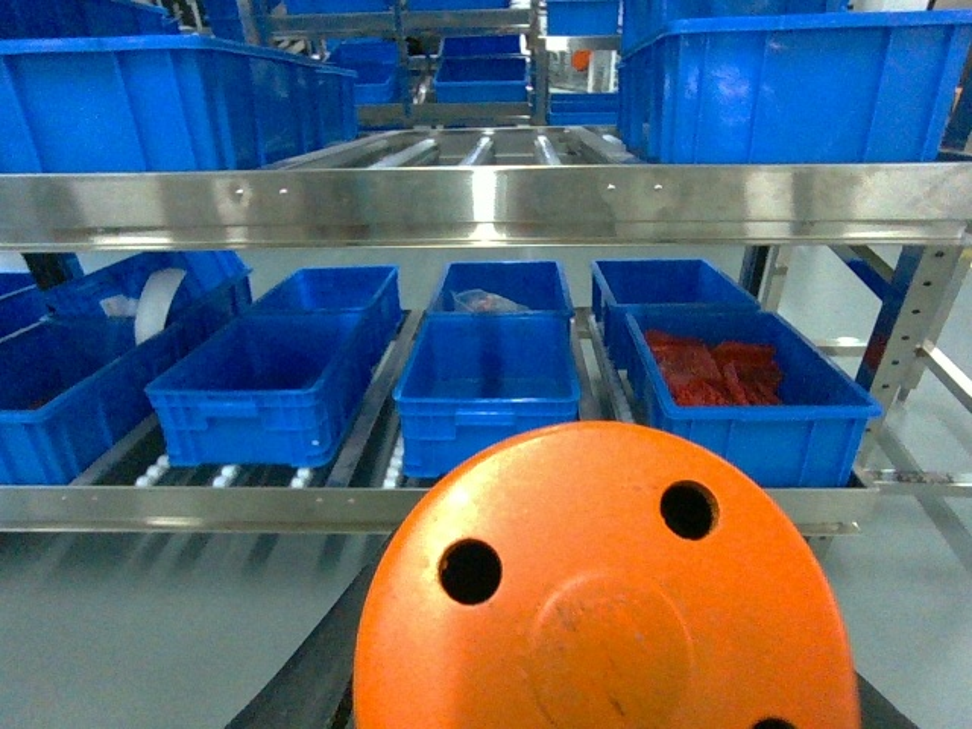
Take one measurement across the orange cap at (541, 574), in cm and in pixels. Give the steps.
True size ≈ 5.7 cm
Endpoints: (374, 574), (823, 574)
Apparent size = 823 - 374 = 449 px
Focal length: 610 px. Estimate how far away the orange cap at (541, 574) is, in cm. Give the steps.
Distance = focal length * true size / apparent size = 610 * 5.7 / 449 = 7.7 cm
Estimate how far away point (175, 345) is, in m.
1.434
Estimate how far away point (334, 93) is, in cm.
125.0
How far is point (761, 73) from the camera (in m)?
0.690
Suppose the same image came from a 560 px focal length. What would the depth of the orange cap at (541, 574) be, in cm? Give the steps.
Distance = focal length * true size / apparent size = 560 * 5.7 / 449 = 7.1 cm
